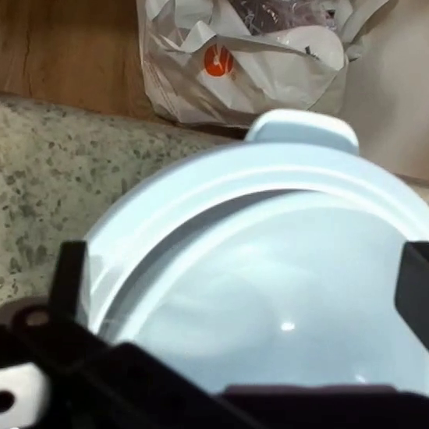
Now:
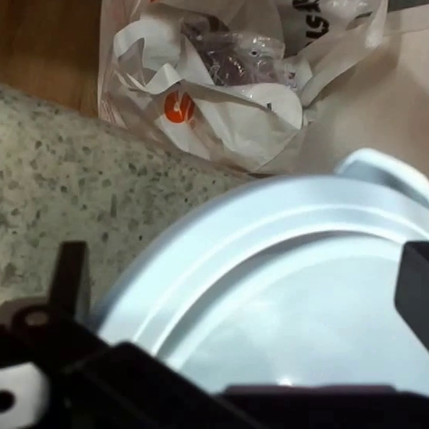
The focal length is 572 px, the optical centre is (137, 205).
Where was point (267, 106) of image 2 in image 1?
[304, 50]
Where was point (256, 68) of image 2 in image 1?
[290, 12]
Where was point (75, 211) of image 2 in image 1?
[90, 197]
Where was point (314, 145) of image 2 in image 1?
[362, 81]
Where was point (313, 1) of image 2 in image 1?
out of view
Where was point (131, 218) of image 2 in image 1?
hidden
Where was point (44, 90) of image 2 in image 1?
[88, 58]
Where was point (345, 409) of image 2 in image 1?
on the gripper
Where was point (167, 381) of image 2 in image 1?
on the gripper
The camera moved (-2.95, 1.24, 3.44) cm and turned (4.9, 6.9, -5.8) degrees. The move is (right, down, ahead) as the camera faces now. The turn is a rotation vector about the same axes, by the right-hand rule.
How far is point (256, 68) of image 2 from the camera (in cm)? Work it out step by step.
Match in image 1: (290, 12)
Lens distortion: small
Without the rotation = (290, 12) rotated by (-4.9, -6.9, 5.8) degrees = (231, 81)
Shift in x = 231 - 256 = -25 px
Pixels from centre = 231 - 137 = 94 px
Depth = (focal length * move right - pixels from centre * move ahead) / shift = (572 * (-2.95) - 94 * 3.44) / (-25) = (-1687.4 - 323.36) / (-25) = -2010.76 / (-25) = 80.4 cm
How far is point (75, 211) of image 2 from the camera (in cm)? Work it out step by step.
Match in image 1: (90, 197)
Lens distortion: small
Without the rotation = (90, 197) rotated by (-4.9, -6.9, 5.8) degrees = (18, 238)
Shift in x = 18 - 75 = -57 px
Pixels from centre = 18 - 137 = -119 px
Depth = (focal length * move right - pixels from centre * move ahead) / shift = (572 * (-2.95) - (-119) * 3.44) / (-57) = (-1687.4 - (-409.36)) / (-57) = -1278.04 / (-57) = 22.4 cm
